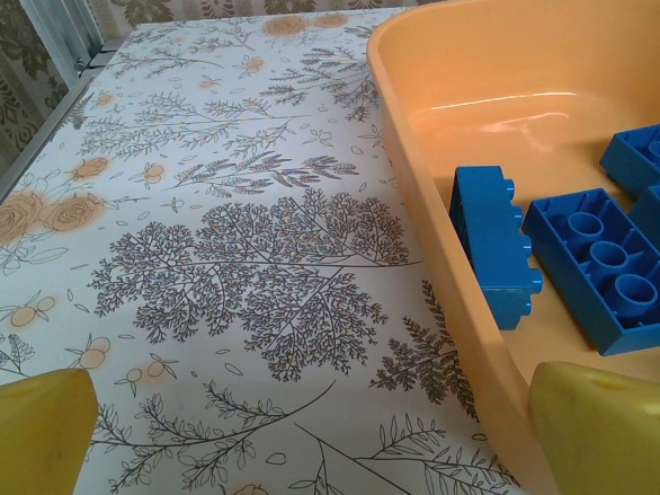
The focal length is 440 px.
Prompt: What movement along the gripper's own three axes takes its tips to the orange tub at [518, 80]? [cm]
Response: right by 12.5, up by 3.6, forward by 20.1

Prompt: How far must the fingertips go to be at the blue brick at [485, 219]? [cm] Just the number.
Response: 11.1

